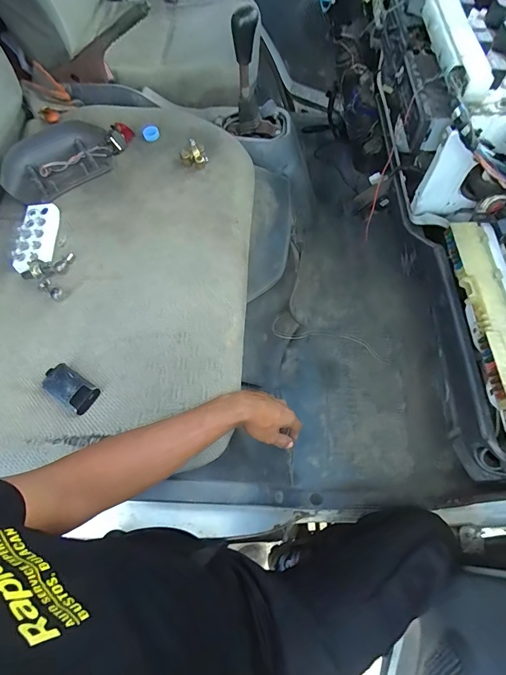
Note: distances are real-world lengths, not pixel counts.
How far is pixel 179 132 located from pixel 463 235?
627mm

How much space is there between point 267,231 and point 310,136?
831 mm

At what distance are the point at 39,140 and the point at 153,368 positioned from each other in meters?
0.595

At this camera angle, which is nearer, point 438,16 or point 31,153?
point 438,16

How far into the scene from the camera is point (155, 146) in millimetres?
836

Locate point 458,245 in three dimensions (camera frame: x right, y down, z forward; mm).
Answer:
(325, -144, 579)

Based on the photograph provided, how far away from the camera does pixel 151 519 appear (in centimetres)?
64.0

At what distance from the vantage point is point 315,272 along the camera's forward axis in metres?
1.067

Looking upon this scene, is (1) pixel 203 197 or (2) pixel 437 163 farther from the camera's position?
(1) pixel 203 197

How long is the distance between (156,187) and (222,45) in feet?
2.286

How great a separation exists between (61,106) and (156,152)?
0.338 m

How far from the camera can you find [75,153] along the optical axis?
0.794 metres

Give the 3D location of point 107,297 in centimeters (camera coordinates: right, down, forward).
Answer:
(-25.6, -6.9, 64.8)

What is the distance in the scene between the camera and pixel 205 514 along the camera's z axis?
67.4 centimetres

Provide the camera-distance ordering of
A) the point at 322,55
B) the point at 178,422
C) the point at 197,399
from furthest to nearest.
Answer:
1. the point at 322,55
2. the point at 197,399
3. the point at 178,422

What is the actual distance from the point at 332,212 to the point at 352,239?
0.111m

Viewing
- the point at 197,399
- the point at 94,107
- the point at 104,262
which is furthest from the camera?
the point at 94,107

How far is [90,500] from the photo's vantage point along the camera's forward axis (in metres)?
0.423

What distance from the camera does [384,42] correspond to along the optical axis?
2.589ft

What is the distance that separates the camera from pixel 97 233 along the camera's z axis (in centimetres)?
72.8

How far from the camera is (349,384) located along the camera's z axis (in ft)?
3.076

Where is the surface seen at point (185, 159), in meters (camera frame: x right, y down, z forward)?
(-0.137, -0.363, 0.767)

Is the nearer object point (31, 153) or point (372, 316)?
point (31, 153)
